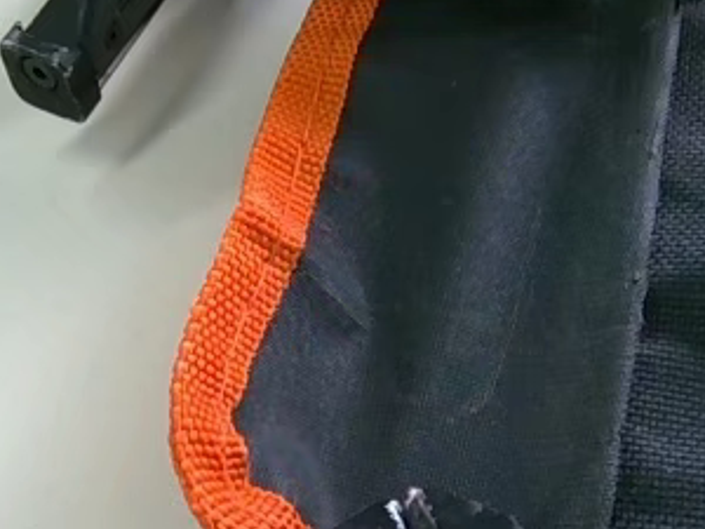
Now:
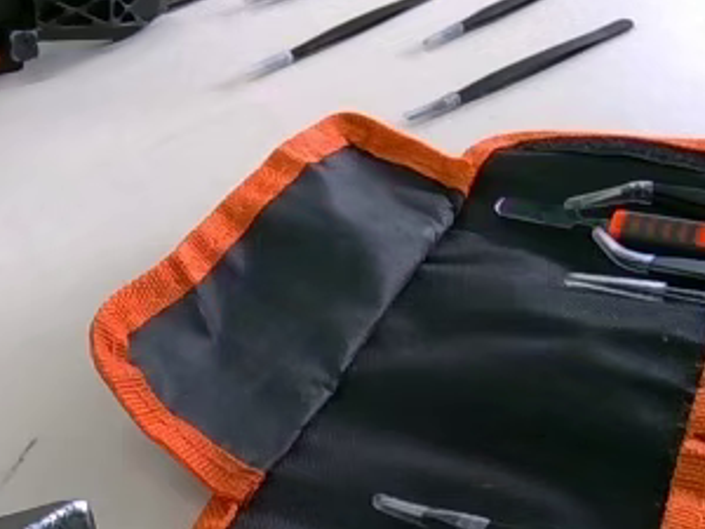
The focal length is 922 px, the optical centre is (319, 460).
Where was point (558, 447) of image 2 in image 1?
out of view
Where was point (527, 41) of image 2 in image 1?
out of view
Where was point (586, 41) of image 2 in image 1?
out of view
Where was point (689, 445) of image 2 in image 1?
out of view
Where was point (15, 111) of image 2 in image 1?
out of view
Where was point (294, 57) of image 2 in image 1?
out of view
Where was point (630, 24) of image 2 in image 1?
out of view
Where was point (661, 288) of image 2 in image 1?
out of view
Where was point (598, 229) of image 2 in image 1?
out of view
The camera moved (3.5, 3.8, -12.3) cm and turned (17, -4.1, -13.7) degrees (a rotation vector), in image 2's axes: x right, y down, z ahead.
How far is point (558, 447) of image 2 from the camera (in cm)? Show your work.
Match in image 1: out of view, so can't triangulate
Depth by eye ≈ 19.7 cm
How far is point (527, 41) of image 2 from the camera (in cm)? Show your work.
Match in image 1: out of view, so can't triangulate
Depth by eye ≈ 36.3 cm
